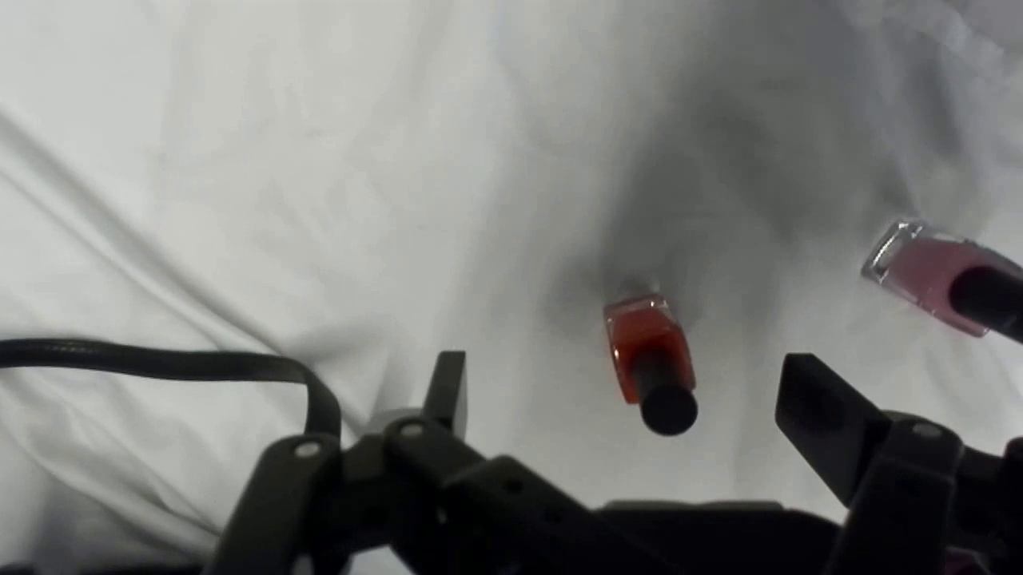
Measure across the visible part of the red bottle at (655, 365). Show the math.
Real size ≈ 2.8 cm
Edge pixels: (617, 376), (690, 356)
Size in the image = √((690 − 617)² + (376 − 356)²) = 76 px
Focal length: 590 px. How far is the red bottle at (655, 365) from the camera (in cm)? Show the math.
Depth = focal length × real size / size in the image = 590 × 2.8 / 76 = 21.7 cm
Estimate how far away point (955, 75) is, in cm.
22.0
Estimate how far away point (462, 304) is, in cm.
26.0
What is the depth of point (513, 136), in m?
0.239
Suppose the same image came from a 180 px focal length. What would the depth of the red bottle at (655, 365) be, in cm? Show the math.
Depth = focal length × real size / size in the image = 180 × 2.8 / 76 = 6.6 cm
